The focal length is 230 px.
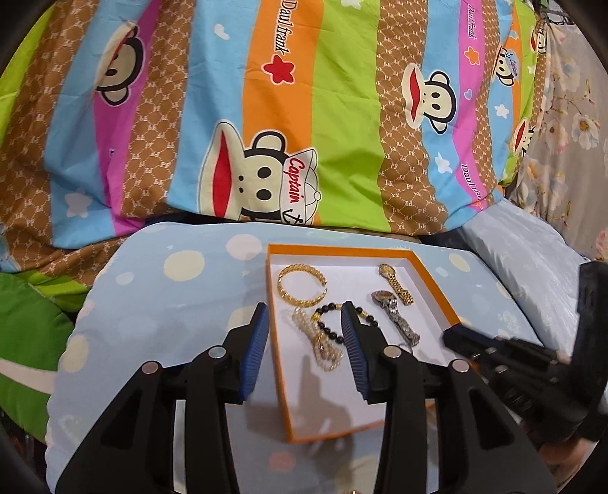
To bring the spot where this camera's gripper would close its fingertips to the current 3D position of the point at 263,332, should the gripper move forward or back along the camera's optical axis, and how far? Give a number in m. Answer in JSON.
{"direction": "back", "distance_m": 0.027}

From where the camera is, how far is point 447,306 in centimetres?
24.0

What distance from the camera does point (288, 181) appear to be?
39.9 centimetres

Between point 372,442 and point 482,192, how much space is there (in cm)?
68.9

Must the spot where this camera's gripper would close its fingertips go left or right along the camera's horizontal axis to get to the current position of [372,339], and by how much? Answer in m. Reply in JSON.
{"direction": "right", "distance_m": 0.028}

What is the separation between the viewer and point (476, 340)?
13.5 cm

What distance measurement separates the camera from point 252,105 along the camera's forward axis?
1.106 feet

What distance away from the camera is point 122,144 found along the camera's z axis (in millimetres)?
317

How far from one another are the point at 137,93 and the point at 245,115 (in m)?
0.260

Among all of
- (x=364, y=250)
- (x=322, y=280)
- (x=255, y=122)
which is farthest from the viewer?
(x=255, y=122)

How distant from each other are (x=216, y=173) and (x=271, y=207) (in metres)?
0.112

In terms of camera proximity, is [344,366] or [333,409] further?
[344,366]

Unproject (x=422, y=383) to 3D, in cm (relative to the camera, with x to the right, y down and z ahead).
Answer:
(3.8, 4.3, 5.8)

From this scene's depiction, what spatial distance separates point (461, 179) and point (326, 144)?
0.406m

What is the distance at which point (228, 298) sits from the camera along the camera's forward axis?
233 millimetres

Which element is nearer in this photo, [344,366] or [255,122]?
[344,366]

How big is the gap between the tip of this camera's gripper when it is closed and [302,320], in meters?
0.100

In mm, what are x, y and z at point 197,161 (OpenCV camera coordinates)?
(-180, -144, 347)

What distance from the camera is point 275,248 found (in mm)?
272

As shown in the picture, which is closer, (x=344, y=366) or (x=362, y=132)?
(x=344, y=366)

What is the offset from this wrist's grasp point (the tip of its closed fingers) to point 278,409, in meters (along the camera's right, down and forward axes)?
(-0.020, 0.095, 0.024)

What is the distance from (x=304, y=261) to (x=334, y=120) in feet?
0.936

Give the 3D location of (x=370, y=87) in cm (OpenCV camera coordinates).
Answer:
(14.5, -34.4, 40.6)

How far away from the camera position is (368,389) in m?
0.065

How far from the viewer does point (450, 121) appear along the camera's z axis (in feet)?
1.578

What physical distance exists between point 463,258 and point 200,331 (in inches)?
18.37

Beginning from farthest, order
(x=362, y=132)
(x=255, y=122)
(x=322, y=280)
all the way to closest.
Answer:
(x=362, y=132)
(x=255, y=122)
(x=322, y=280)
